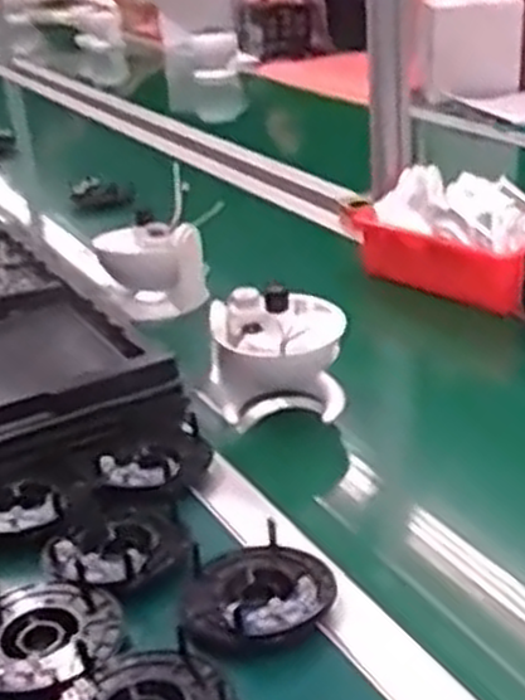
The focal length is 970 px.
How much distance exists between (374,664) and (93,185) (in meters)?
1.146

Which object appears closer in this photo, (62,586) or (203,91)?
(62,586)

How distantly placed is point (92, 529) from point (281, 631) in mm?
210

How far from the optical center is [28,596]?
2.174ft

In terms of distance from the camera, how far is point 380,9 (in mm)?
1246

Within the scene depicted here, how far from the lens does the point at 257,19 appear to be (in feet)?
9.112

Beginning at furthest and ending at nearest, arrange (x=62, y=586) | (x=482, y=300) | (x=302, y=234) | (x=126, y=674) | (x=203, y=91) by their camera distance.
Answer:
1. (x=203, y=91)
2. (x=302, y=234)
3. (x=482, y=300)
4. (x=62, y=586)
5. (x=126, y=674)

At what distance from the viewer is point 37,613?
65.0 cm

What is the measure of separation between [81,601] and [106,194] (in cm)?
112.0

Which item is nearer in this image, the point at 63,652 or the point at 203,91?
the point at 63,652

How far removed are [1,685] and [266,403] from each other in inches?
16.87

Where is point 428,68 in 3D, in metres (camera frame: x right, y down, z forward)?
(0.356, -0.595, 2.093)

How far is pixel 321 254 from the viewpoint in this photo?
1.333 m

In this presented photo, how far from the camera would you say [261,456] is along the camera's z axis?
0.964 meters

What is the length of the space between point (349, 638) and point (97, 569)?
0.183 m

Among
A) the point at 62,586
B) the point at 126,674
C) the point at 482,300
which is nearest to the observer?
the point at 126,674

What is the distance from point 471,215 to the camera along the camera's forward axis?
3.672ft

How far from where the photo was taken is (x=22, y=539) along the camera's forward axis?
29.33 inches

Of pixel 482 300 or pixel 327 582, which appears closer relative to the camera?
pixel 327 582

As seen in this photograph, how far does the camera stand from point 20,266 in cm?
121.9

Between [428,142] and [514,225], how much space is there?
1374mm

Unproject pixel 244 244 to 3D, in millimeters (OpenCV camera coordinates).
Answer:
(-21, -133, 1269)

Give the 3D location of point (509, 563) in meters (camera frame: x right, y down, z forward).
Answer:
(0.278, 0.240, 1.060)
